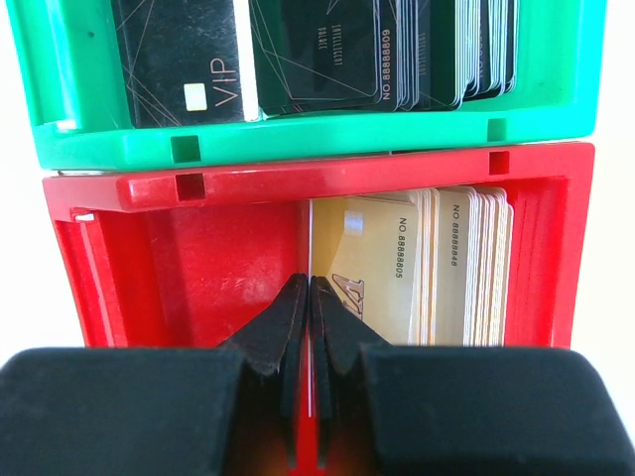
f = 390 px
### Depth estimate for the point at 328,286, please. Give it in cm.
13.3

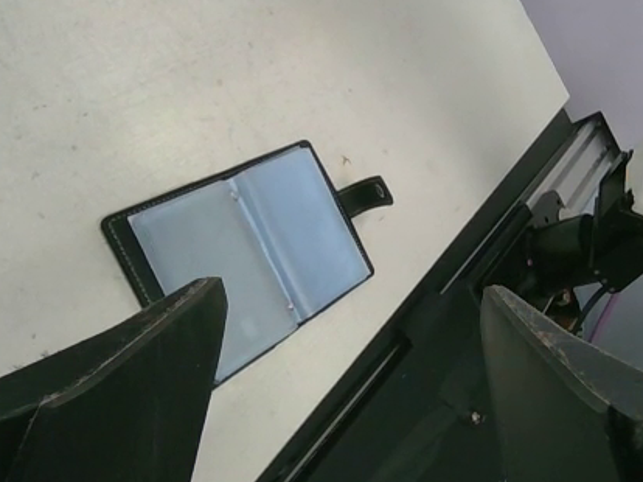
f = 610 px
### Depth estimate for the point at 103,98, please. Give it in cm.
33.0

